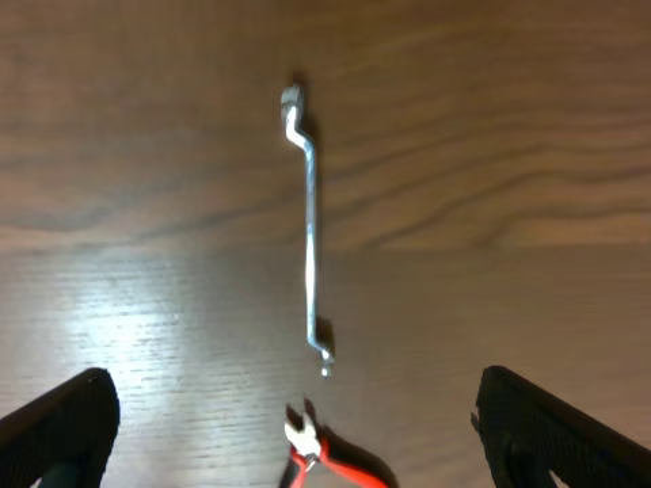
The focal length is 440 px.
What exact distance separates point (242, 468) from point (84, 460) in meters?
0.229

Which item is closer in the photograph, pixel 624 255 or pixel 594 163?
pixel 594 163

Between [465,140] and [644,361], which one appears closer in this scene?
[465,140]

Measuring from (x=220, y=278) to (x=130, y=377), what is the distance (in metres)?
0.083

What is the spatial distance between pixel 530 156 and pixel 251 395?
0.694 ft

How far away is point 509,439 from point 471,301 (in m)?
0.191

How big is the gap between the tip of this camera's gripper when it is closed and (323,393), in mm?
189

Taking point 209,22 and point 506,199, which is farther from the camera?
point 506,199

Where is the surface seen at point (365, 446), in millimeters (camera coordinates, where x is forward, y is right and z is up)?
(291, 26, -133)

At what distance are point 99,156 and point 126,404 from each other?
0.488 ft

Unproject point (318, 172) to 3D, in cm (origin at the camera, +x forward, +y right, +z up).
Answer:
(23.3, -0.4, 3.8)

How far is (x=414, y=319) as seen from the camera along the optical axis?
26.8 centimetres

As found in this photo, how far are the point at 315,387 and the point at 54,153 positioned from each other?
0.645 ft

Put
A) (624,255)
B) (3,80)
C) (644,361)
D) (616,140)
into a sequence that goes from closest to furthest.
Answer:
(3,80) < (616,140) < (624,255) < (644,361)

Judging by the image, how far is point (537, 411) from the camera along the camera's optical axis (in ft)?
0.251

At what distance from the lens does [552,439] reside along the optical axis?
73 millimetres

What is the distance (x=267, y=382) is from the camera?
26.7 centimetres

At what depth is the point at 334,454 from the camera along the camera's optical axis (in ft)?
0.950

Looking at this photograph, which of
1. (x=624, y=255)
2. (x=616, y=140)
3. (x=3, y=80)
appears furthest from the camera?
(x=624, y=255)

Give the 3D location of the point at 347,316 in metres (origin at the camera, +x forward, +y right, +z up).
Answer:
(0.261, 0.013, -0.043)

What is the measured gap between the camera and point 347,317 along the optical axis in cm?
26.1

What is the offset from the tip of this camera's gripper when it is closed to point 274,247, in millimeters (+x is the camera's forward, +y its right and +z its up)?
(147, -20, 33)

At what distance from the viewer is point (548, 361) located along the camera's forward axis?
0.292 m

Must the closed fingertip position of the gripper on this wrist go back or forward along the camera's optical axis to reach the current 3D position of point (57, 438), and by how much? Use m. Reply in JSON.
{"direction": "back", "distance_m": 0.025}

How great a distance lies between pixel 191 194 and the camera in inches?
8.91

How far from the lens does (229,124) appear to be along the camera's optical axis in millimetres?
219

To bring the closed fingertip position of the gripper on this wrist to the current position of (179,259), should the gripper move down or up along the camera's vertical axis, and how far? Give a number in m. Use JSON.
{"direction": "up", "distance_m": 0.026}
